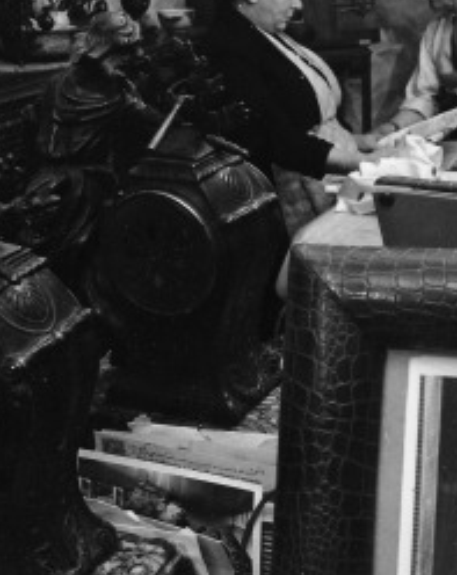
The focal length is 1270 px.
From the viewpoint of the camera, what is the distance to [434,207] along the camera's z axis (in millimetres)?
921

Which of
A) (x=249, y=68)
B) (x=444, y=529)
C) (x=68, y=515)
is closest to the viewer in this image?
(x=444, y=529)

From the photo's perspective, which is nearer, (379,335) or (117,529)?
(379,335)

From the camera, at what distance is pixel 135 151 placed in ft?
3.99

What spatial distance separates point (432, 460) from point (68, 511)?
12.5 inches

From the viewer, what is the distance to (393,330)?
74 centimetres

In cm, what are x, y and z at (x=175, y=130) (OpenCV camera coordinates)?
(-5, -15, 121)

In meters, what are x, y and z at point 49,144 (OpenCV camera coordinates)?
(-0.16, -0.13, 1.17)

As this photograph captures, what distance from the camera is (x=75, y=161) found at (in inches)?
46.1

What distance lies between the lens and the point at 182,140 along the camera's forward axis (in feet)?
3.95

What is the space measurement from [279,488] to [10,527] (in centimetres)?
23

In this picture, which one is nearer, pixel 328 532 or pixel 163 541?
pixel 328 532

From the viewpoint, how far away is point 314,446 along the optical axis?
75cm

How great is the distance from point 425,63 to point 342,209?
36.3 inches

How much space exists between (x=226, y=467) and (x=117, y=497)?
108mm

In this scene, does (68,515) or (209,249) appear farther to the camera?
(209,249)

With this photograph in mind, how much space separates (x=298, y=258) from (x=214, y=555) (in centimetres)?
32

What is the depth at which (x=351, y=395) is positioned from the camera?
74 cm

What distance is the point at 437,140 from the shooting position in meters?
1.30

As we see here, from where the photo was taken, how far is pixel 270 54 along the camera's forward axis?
2.06m

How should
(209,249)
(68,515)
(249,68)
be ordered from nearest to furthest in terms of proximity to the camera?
(68,515) < (209,249) < (249,68)

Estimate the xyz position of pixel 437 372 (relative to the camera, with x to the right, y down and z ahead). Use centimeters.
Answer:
(12, 5, 74)
